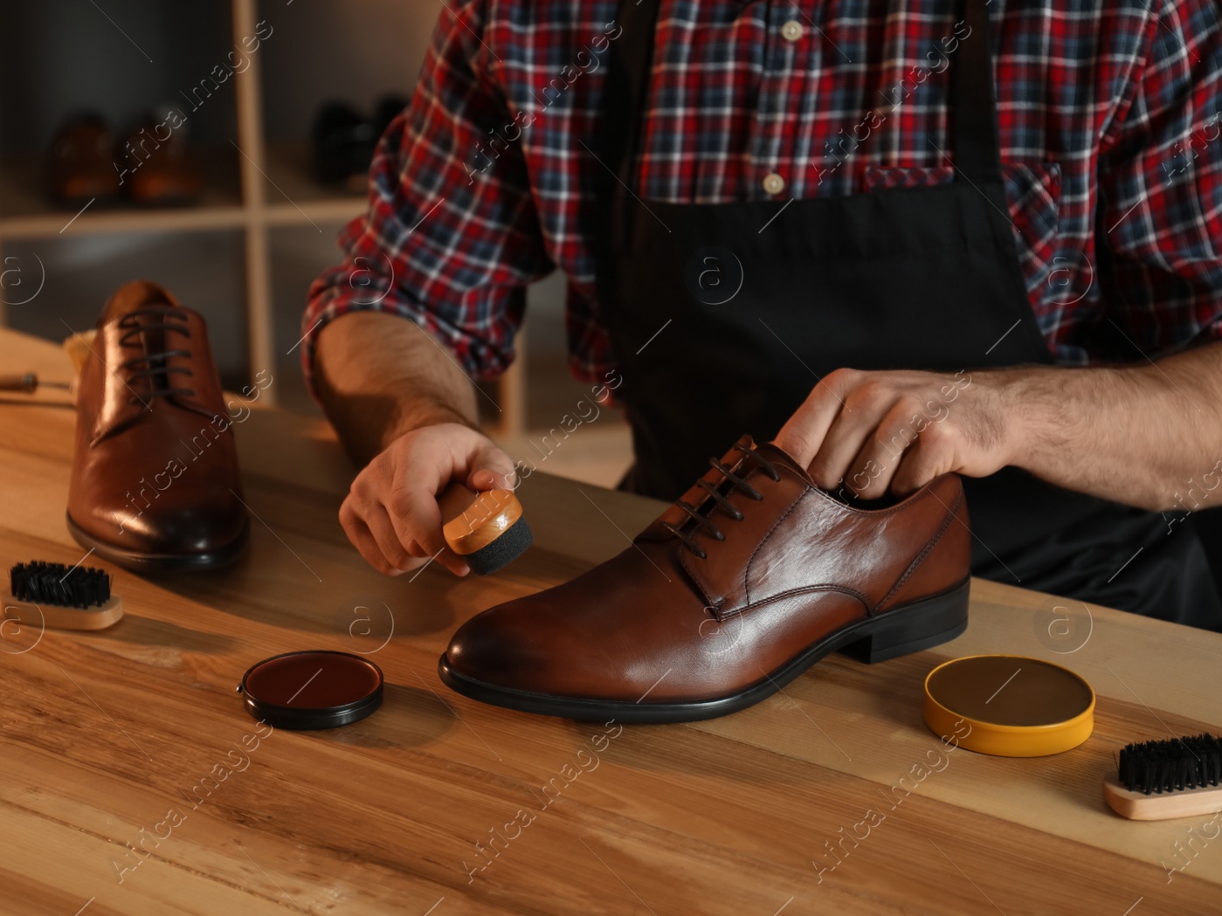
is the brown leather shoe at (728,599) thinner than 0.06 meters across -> nope
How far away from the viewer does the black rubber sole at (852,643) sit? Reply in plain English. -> That's 1.091 meters.
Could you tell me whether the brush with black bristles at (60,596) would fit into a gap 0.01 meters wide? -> nope
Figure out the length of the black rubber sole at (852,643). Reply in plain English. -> 0.274 meters or so.
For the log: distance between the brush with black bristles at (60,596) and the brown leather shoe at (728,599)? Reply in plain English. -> Looks like 0.367 meters.
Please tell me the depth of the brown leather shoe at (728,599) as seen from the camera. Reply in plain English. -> Estimated at 1.037 meters.
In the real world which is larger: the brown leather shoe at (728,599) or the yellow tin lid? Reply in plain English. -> I think the brown leather shoe.
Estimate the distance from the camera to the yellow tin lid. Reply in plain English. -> About 1.017 meters from the camera.
